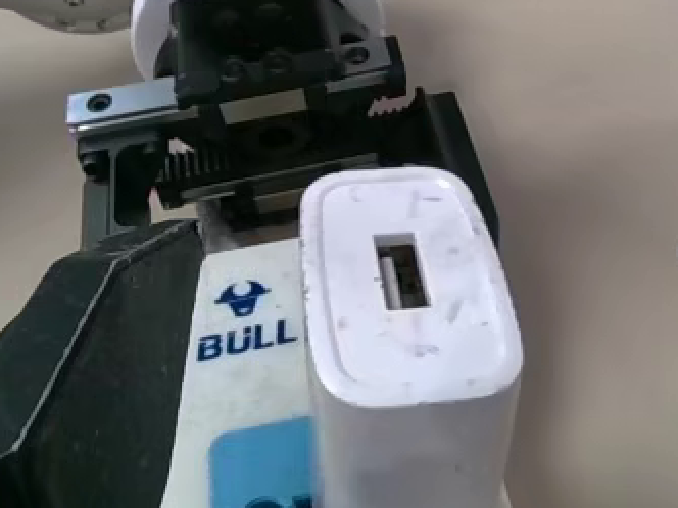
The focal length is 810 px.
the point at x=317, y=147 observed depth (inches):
8
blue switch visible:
False.
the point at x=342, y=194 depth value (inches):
5
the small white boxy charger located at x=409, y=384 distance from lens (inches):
4
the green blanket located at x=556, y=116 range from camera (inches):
Green blanket not visible.
